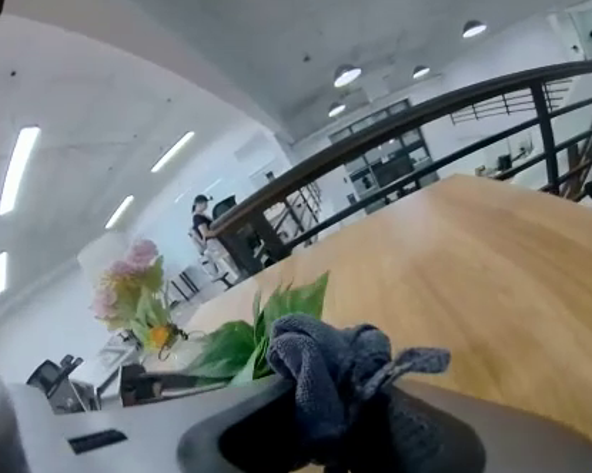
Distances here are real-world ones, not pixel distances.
Query: Determine the distance from the spot at pixel x=400, y=261 to the spot at pixel x=228, y=188.
Result: around 17.1 feet
Query: Please report the distance between the lens and the spot at pixel x=400, y=261.
Result: around 1.2 feet
Query: Range to the spot at pixel x=170, y=178?
Result: around 16.4 feet
Query: Let me know the depth of the spot at pixel x=228, y=188.
Result: around 16.8 feet
Query: Looking at this photo, what's the depth of the spot at pixel x=171, y=127?
Result: around 13.4 feet
Query: What distance separates the spot at pixel x=180, y=164 from the camera?
Result: around 15.9 feet
